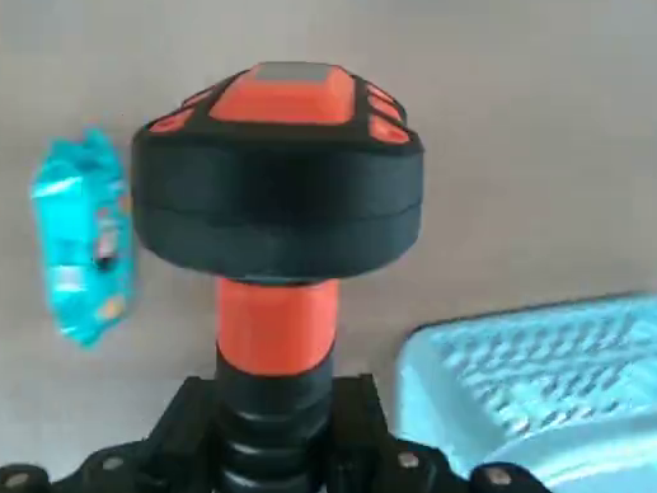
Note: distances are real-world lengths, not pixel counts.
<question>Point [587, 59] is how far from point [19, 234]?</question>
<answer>They're about 41.2 cm apart.</answer>
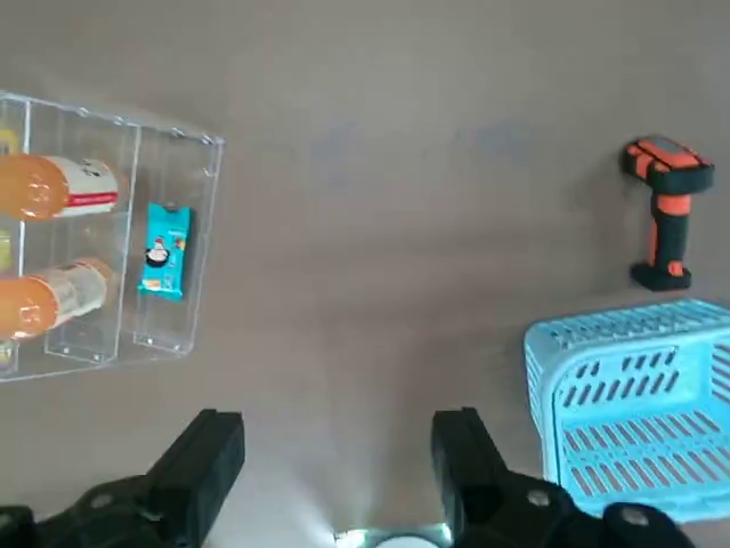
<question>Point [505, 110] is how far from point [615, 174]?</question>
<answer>They're about 17.4 cm apart.</answer>
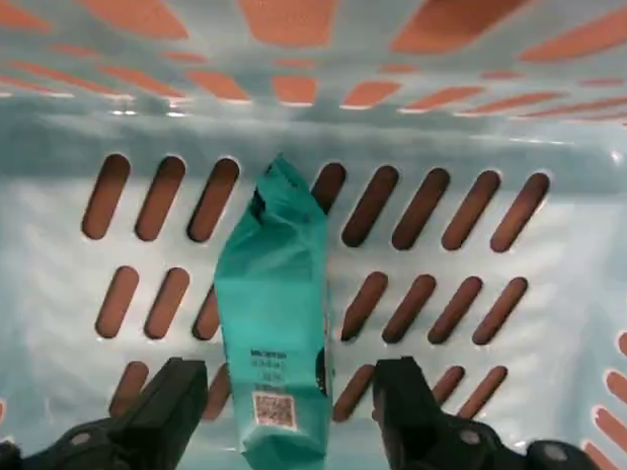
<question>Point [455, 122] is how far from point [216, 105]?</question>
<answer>They're about 9.5 cm apart.</answer>
